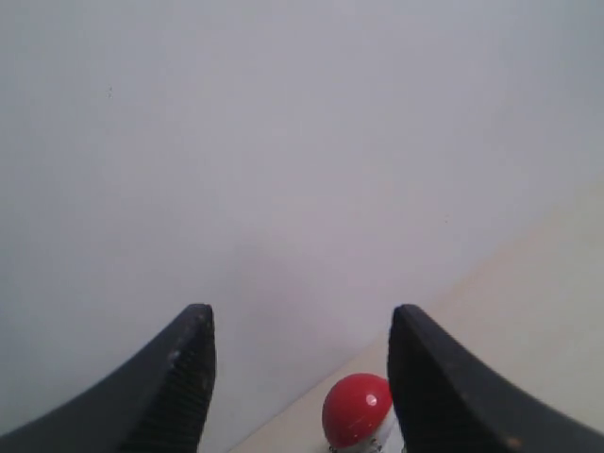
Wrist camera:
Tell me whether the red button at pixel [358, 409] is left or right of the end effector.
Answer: Right
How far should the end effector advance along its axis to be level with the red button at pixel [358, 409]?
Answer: About 26.1 cm
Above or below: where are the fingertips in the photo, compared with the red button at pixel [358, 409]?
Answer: Above
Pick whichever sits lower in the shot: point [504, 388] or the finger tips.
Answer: Point [504, 388]
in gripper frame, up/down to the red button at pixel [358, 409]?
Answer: 27.3 cm down
